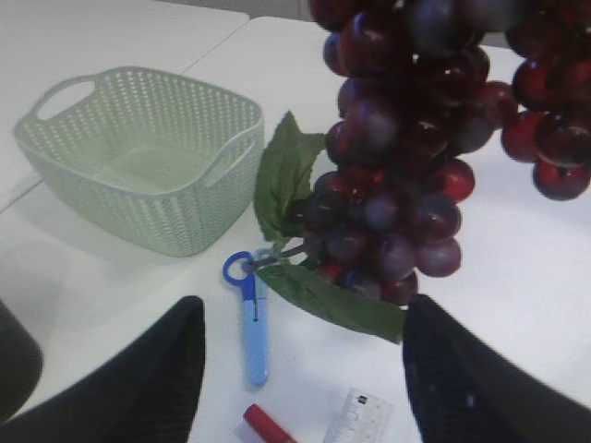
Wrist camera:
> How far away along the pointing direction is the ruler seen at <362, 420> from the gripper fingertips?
About 0.128 m.
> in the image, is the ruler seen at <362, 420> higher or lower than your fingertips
Lower.
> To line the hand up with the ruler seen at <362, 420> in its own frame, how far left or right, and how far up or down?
Right 0.040 m; down 0.165 m.
